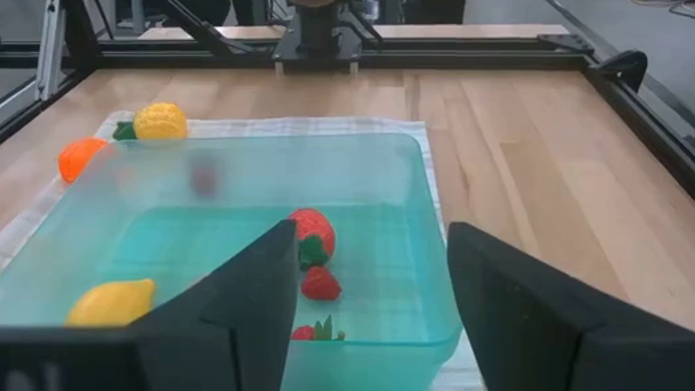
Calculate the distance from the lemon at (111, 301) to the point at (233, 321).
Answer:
23.3 cm.
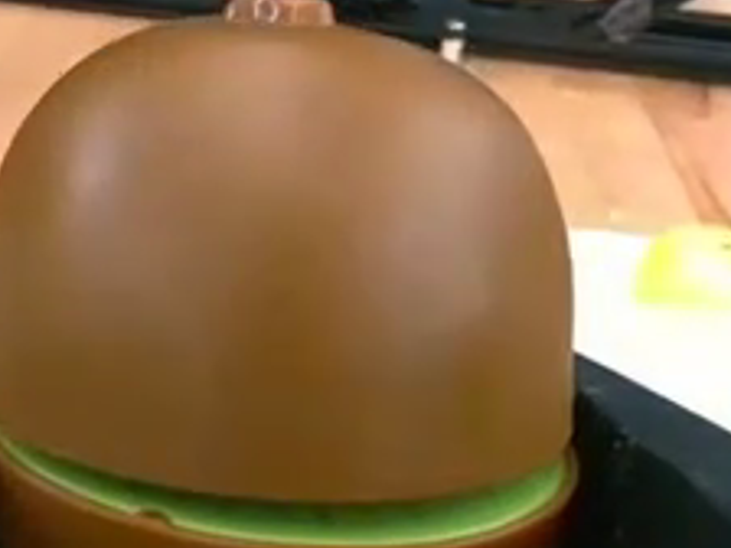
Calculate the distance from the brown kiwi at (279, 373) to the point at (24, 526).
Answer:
2.6 cm.
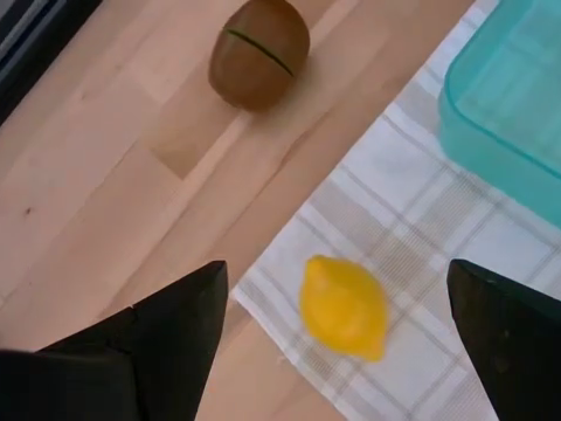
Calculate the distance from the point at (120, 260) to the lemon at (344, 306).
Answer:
15.0 cm.
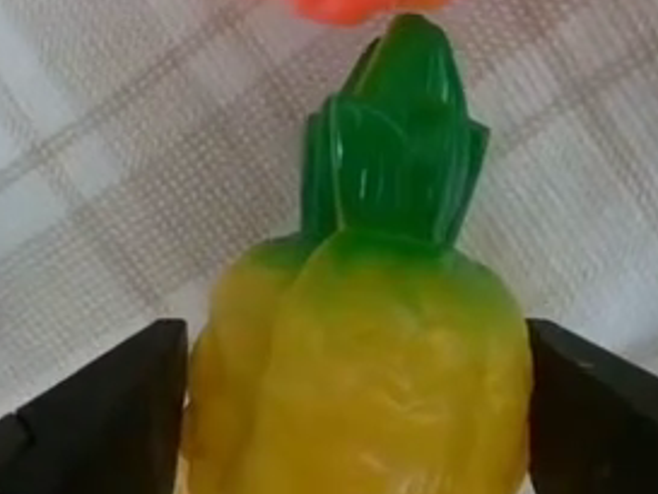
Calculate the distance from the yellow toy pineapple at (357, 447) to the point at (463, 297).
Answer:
2.0 cm.
